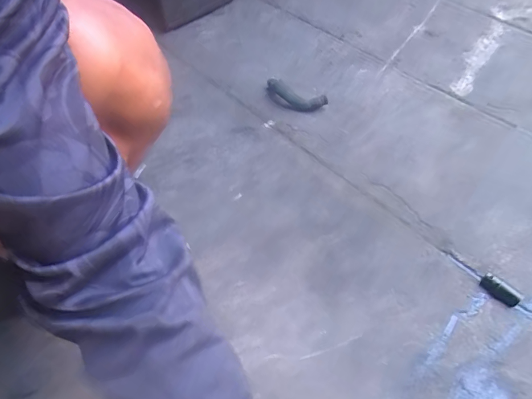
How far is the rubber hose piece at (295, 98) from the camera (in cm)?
91.8
